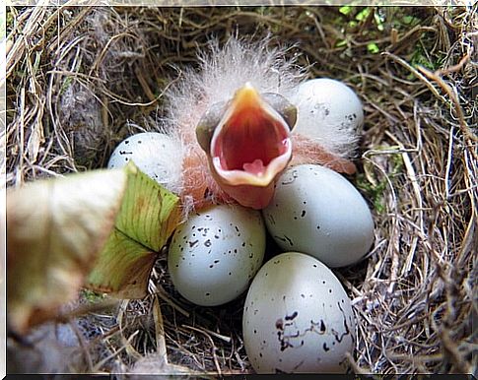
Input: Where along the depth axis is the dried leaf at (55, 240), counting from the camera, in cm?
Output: 10.0 cm.
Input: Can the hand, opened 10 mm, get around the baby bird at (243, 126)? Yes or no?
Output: No.
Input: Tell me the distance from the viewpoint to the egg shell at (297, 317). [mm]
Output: 121 mm.
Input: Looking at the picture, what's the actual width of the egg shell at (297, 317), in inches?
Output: 0.6 in.
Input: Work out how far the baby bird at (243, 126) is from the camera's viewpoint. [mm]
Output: 128 mm.
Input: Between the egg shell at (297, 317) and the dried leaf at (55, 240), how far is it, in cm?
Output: 3.9 cm.
